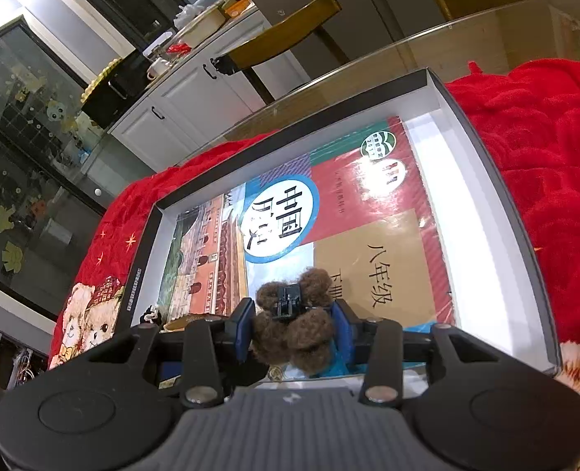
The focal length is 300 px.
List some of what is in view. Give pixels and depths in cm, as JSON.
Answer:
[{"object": "brown fuzzy hair clip", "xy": [291, 324], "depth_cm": 12.9}]

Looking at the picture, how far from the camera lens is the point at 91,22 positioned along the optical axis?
55.77 inches

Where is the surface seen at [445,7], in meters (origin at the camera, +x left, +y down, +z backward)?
(-0.234, -0.344, -0.325)

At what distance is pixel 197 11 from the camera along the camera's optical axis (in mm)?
1295

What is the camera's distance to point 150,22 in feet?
5.299

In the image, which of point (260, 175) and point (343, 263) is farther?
point (260, 175)

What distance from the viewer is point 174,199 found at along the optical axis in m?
0.332

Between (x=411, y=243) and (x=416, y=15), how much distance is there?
1.214 metres

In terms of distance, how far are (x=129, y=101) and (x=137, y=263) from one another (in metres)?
1.803

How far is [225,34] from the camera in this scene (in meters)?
1.322

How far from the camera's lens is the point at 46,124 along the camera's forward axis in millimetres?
1448

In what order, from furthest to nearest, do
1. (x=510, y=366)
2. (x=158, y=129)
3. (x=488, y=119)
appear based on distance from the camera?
1. (x=158, y=129)
2. (x=488, y=119)
3. (x=510, y=366)

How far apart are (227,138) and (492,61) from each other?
0.380 m

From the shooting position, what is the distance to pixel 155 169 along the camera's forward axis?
82.16 inches

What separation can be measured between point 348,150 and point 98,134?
2321 millimetres

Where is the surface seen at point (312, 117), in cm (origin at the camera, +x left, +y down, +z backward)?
(-1.8, -9.8, -24.4)

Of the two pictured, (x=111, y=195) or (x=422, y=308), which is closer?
(x=422, y=308)

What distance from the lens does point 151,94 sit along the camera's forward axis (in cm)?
158.1
